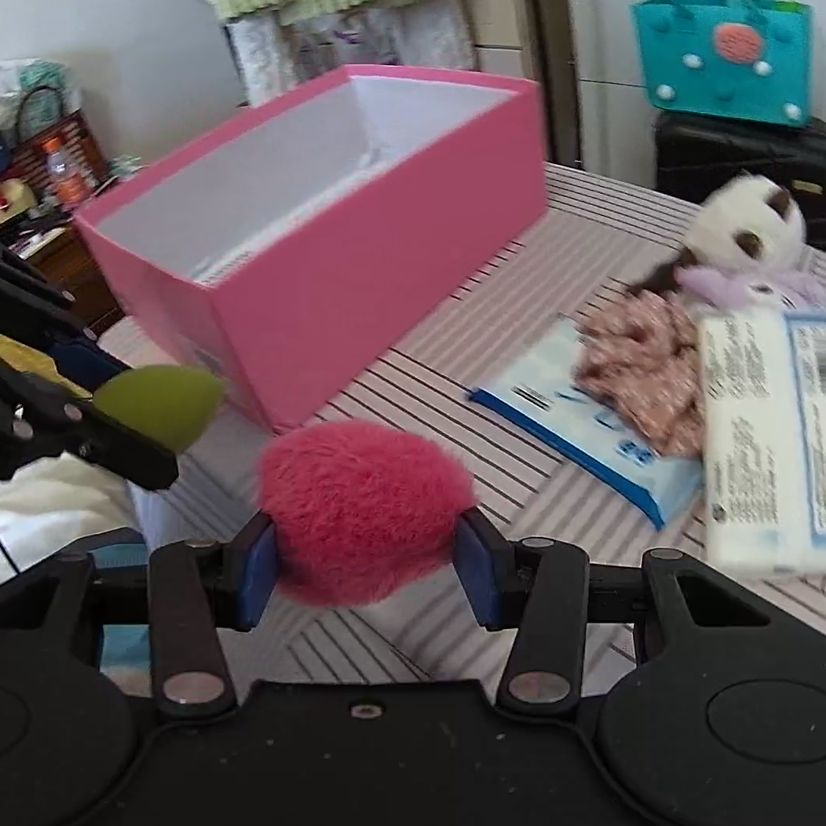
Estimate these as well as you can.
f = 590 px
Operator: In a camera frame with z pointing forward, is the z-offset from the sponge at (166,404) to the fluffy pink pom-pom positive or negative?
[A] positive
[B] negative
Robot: B
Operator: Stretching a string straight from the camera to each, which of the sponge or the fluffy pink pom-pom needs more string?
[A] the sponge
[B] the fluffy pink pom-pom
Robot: A
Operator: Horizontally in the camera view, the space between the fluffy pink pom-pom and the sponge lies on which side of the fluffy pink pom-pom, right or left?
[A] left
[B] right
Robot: A
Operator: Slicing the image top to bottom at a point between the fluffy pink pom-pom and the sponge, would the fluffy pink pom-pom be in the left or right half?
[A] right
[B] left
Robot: A
